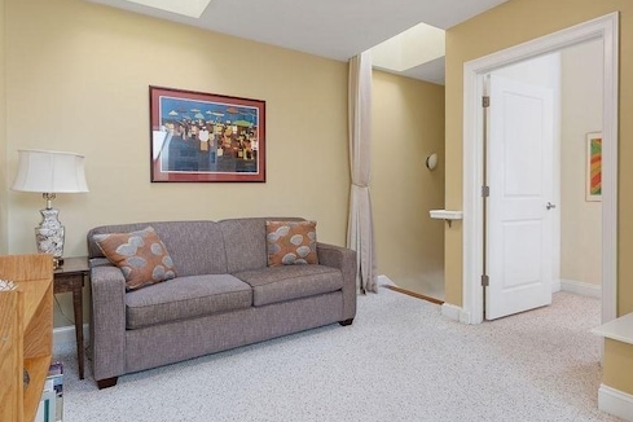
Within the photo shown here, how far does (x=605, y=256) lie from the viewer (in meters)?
2.14

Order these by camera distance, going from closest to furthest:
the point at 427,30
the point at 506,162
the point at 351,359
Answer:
the point at 351,359 → the point at 506,162 → the point at 427,30

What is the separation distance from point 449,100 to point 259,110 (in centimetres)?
172

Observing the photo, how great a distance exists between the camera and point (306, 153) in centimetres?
390

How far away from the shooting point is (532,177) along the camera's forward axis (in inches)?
132

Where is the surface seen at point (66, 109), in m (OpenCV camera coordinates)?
(-1.76, -0.73, 2.85)

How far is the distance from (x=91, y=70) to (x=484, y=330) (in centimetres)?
353

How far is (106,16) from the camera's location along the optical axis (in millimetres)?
2932

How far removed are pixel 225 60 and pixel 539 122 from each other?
2893 millimetres

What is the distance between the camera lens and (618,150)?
206 centimetres

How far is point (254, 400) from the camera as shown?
2.09m

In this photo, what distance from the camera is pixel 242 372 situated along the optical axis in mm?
2417

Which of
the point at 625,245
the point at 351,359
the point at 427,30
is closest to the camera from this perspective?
the point at 625,245

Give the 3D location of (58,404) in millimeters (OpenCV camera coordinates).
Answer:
(-1055, 792, 1738)

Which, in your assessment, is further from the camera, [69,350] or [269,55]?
[269,55]

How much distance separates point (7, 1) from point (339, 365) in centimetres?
320

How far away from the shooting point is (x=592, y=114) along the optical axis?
3841 millimetres

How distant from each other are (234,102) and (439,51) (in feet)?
7.14

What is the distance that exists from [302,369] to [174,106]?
224cm

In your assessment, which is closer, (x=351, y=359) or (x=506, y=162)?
(x=351, y=359)

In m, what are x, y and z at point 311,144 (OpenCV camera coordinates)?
(-0.04, -0.69, 3.93)

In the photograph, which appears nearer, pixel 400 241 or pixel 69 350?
pixel 69 350

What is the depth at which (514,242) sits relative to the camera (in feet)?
10.7
